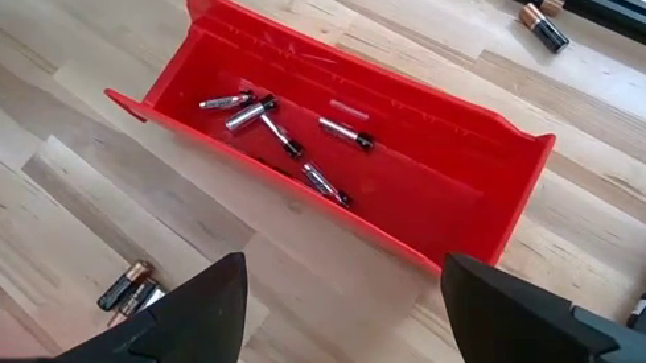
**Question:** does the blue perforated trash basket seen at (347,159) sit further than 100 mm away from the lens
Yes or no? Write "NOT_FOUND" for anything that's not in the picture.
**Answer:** NOT_FOUND

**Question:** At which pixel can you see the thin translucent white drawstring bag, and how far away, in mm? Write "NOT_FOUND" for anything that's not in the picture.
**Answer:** NOT_FOUND

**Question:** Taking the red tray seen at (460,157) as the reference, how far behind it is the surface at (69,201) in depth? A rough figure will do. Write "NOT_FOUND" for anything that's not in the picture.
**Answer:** ~71 mm

